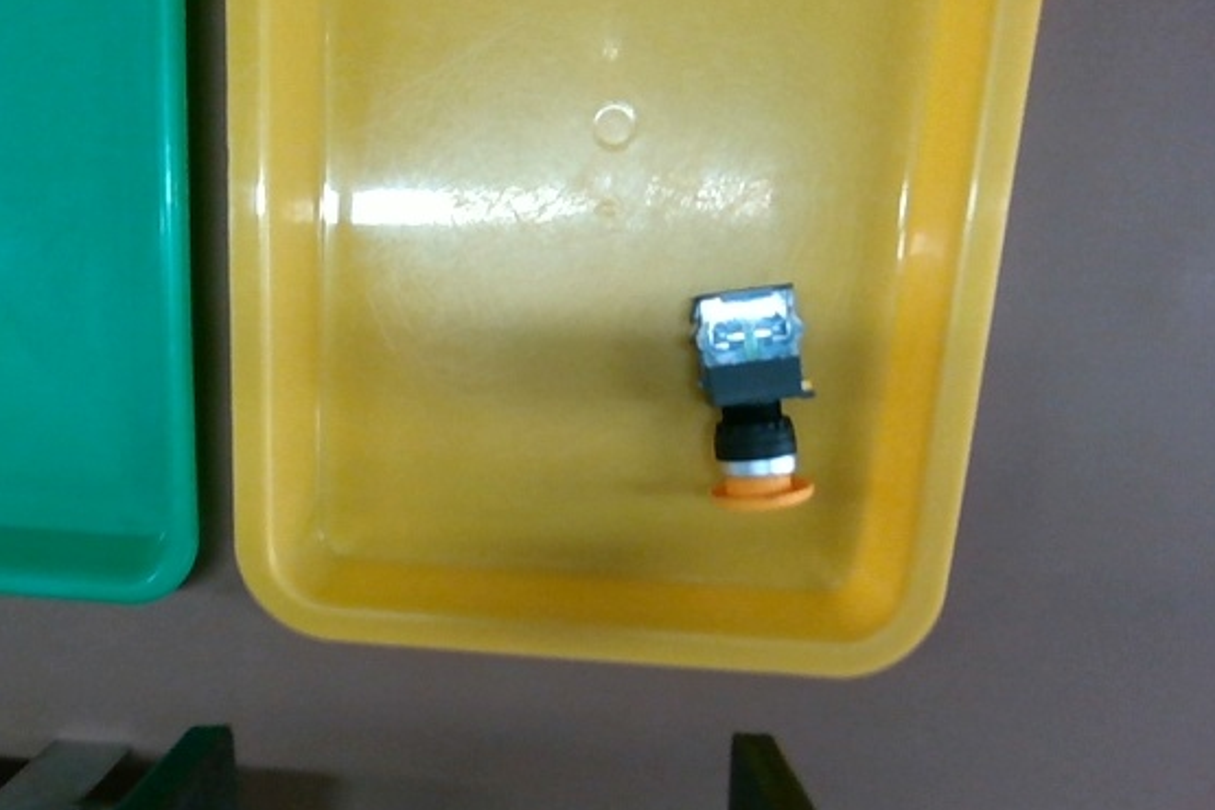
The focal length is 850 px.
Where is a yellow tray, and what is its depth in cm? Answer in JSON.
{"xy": [498, 246], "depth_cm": 31.8}
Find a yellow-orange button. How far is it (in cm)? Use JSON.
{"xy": [754, 399], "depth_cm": 29.6}
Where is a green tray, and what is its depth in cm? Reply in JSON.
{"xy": [18, 246], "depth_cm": 32.8}
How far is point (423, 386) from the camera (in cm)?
33.0
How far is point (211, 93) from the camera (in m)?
0.311
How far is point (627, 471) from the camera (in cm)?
33.3
